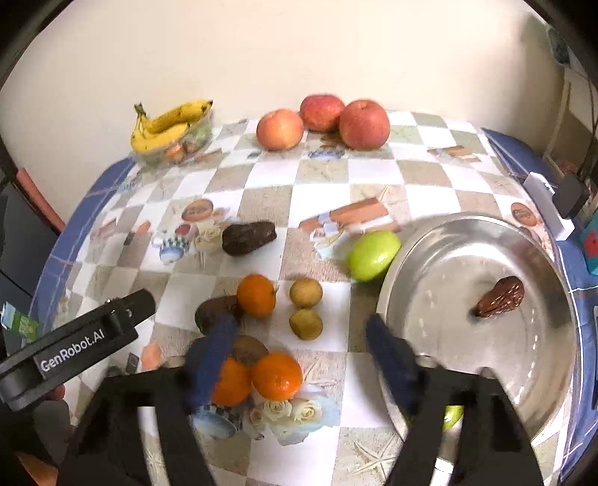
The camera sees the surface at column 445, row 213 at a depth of 0.21 m.
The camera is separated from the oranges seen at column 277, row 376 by 0.14 m.
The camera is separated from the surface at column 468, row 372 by 0.13 m.
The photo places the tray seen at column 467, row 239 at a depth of 0.18 m.
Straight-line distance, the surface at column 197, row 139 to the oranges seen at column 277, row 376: 0.43 m.
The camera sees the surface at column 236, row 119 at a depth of 0.43 m.
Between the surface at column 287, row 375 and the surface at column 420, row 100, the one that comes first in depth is the surface at column 287, row 375.
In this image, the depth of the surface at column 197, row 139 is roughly 0.37 m.
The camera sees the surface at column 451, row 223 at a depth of 0.18 m.
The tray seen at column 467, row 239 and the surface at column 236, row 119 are 0.49 m apart.
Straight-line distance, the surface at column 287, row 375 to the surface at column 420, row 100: 0.50 m.
